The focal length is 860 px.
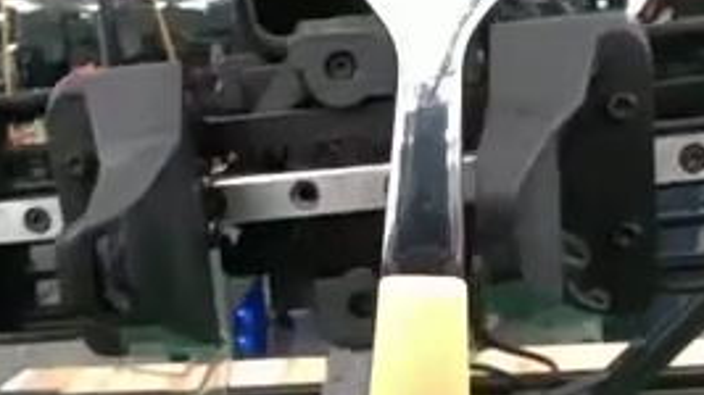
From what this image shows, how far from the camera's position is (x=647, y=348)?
24.89 inches

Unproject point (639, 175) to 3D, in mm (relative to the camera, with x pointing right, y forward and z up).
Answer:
(55, 167, 4)

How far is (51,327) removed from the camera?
0.596 ft

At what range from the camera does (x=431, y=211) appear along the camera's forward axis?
11.4cm

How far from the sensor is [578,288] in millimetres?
168

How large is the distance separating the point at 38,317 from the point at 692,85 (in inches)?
5.87

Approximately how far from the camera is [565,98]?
0.517ft

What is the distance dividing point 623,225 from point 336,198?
58 mm

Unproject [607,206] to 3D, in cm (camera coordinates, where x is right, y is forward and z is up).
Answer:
(5.0, 16.9, -0.2)

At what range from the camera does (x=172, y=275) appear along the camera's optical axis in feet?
0.536

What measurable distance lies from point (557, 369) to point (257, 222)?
1.774ft

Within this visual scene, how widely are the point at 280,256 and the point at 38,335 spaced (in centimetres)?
5.6

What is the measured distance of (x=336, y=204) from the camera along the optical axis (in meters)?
0.183

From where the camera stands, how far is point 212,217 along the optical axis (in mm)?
183

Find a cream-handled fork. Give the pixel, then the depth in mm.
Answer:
(425, 127), 121 mm
